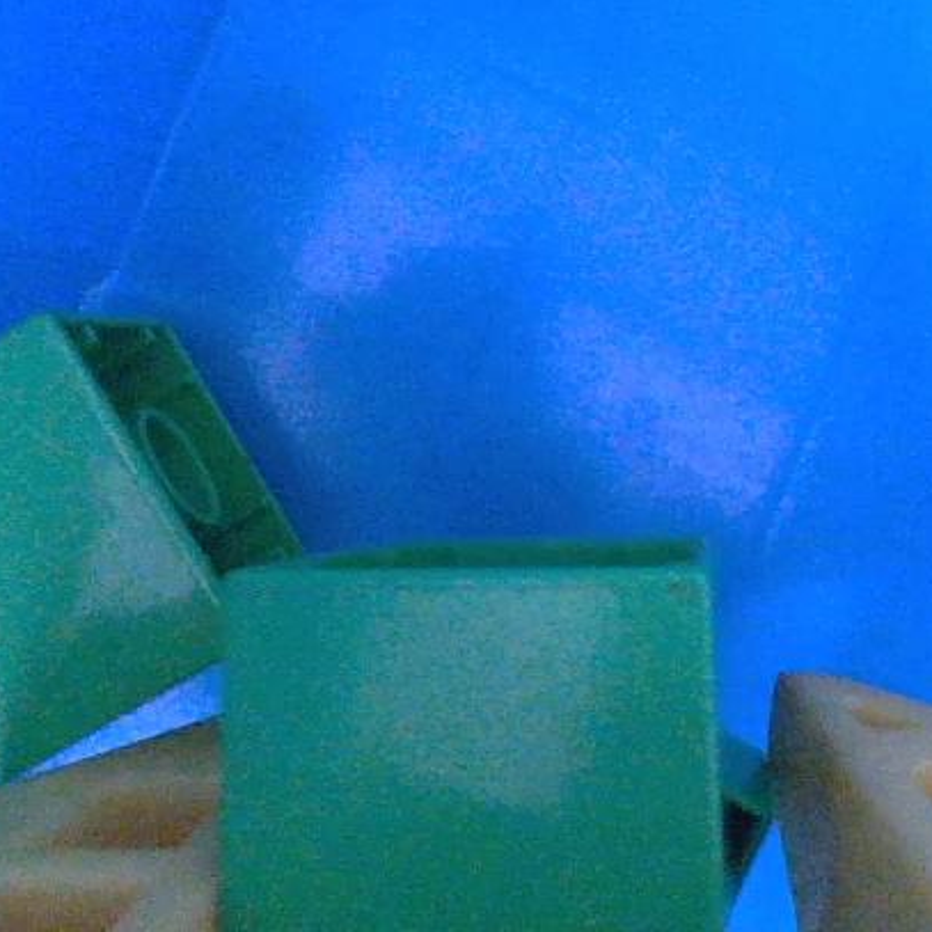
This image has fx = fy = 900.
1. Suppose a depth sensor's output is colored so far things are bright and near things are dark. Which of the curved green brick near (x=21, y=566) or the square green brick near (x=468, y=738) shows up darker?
the square green brick
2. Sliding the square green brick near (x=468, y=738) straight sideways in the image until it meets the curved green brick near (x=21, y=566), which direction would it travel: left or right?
left
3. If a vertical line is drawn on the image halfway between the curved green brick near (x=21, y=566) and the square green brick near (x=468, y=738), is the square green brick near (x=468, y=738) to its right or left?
right
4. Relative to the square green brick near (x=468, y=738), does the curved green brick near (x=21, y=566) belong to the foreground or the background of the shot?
the background
